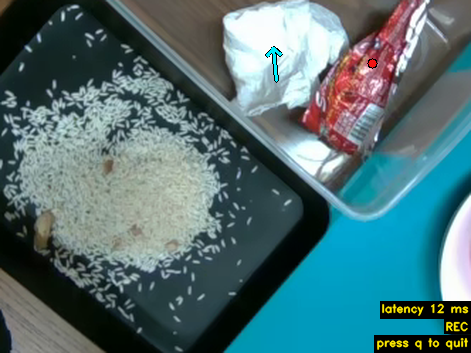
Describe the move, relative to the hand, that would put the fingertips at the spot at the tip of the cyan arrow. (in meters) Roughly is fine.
Right by 0.03 meters, up by 0.01 meters and forward by 0.25 meters

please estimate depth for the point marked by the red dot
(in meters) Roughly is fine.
About 0.32 meters

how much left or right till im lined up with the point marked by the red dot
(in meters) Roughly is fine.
Right by 0.10 meters

